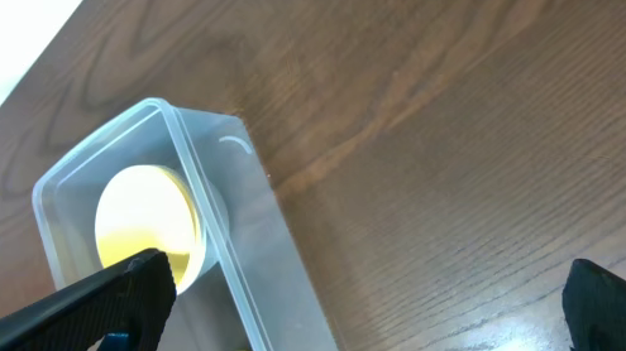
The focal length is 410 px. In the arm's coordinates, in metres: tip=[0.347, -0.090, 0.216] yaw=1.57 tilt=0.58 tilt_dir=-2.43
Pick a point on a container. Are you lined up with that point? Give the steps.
Container: at (247, 309)
Going straight down, the gripper lands at: (486, 186)
Gap right in the image ~ -0.142 m
Gap up in the image ~ -0.081 m
Image right, in the arm's axes = (cos(yaw), sin(yaw)) = (cos(1.57), sin(1.57)) = (0.001, 1.000)
Image up, in the arm's axes = (-sin(yaw), cos(yaw)) = (-1.000, 0.001)
Move = gap right * image right + gap up * image up = -0.142 * (0.001, 1.000) + (-0.081) * (-1.000, 0.001) = (0.081, -0.142) m
New position = tip + move = (0.347, -0.090) + (0.081, -0.142) = (0.428, -0.232) m
Distance to move = sqrt(0.081**2 + (-0.142)**2) = 0.163 m
Lined up (within 0.02 m)? 0.163 >= 0.02, so no
